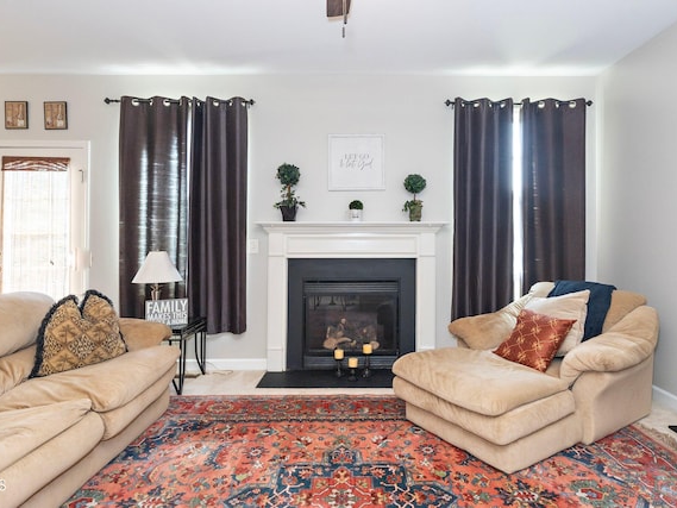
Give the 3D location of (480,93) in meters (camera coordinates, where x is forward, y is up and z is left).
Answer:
(3.64, 1.45, -1.28)

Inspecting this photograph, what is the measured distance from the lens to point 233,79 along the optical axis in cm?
370

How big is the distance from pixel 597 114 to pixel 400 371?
9.95ft

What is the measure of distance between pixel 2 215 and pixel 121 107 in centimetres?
142

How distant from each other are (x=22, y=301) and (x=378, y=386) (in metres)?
2.45

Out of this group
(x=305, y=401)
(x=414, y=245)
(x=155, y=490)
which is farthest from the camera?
(x=414, y=245)

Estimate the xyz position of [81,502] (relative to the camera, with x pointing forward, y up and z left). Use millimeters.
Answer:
(1780, -1075, 1110)

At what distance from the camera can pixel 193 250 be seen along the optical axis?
357cm

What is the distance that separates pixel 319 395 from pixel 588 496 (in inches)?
69.3

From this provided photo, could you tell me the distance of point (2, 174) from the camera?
12.0 feet

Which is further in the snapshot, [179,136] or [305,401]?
[179,136]

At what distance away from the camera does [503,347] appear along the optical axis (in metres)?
2.56

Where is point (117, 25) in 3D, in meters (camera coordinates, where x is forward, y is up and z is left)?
(2.90, 1.61, 1.56)

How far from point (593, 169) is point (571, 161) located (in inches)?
12.5

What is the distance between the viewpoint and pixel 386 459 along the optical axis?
209 cm

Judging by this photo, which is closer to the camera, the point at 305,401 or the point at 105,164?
the point at 305,401

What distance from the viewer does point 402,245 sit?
3.56 meters

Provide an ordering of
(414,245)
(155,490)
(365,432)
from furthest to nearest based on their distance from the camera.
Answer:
(414,245)
(365,432)
(155,490)

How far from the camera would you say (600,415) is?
2177 millimetres

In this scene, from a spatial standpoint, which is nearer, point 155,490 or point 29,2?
point 155,490

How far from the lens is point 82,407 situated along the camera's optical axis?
180cm

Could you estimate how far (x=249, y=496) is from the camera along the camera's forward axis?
1810 millimetres

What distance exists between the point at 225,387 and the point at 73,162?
242 centimetres
